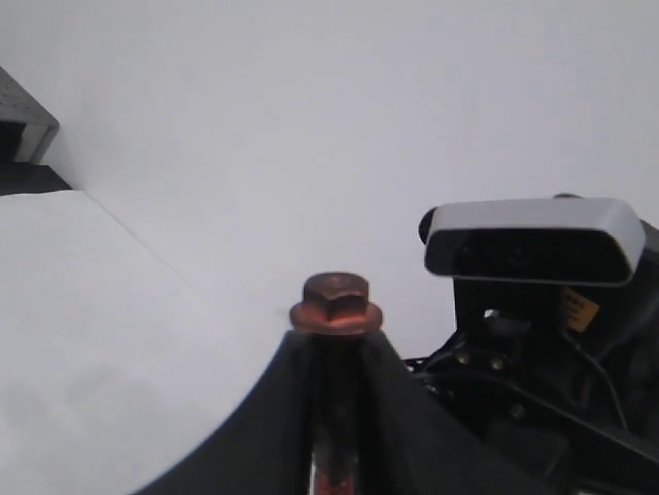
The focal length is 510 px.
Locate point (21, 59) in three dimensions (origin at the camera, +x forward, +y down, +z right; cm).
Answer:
(79.9, -25.8, -48.1)

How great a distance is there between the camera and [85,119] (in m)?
0.778

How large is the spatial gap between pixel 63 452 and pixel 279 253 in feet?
1.123

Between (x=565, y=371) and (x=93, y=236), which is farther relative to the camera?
(x=93, y=236)

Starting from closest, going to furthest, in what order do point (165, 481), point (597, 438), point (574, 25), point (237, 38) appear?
point (165, 481), point (597, 438), point (574, 25), point (237, 38)

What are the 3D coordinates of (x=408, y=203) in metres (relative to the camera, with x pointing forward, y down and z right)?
(0.646, -0.028, 0.099)

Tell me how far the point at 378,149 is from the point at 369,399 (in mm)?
574

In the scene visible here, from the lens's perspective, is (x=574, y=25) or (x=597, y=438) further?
(x=574, y=25)

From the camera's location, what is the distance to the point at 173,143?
0.737 meters

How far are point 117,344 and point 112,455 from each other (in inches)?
5.72

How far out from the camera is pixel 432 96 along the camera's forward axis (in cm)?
61.7

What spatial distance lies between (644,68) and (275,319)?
1.782ft

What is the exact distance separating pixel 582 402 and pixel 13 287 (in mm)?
595

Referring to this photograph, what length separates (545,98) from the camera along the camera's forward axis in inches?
22.86

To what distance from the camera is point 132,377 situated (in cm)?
58.4

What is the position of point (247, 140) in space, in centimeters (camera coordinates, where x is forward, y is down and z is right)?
(70.0, -11.7, -11.4)

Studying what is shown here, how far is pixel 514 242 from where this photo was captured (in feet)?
0.653

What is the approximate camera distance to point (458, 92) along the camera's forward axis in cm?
60.8

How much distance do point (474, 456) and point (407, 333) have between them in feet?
2.021

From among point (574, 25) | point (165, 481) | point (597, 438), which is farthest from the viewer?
point (574, 25)

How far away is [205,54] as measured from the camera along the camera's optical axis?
2.297ft

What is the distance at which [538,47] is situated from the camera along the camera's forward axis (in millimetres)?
576

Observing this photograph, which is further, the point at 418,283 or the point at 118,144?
the point at 118,144
